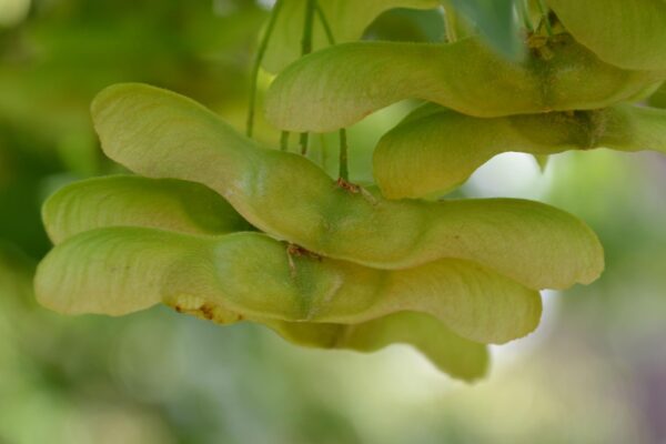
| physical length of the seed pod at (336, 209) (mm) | 68 |
